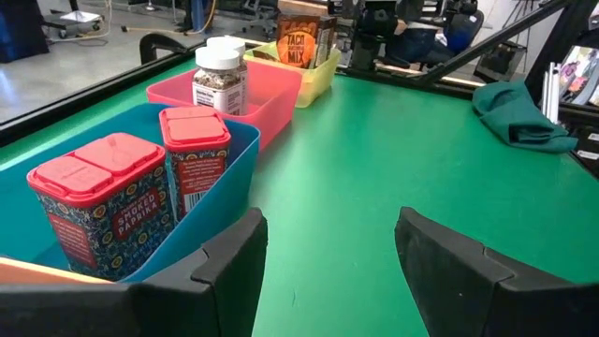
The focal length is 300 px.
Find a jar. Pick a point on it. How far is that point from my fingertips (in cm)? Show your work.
Where the fingertips would meet: pixel (330, 225), depth ≈ 11.0 cm
Jar: pixel (217, 87), depth ≈ 32.9 cm
Ahead = object depth - fingertip depth = 32.9 - 11.0 = 21.9 cm
Right of the fingertips ≈ -10.2 cm
Down from the fingertips ≈ -11.1 cm
Distance = sqrt(ahead^2 + right^2 + down^2) = sqrt(21.9^2 + (-10.2)^2 + (-11.1)^2) = 26.6 cm
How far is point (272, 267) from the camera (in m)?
0.247
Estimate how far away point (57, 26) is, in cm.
356.0
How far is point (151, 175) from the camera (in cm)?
20.8
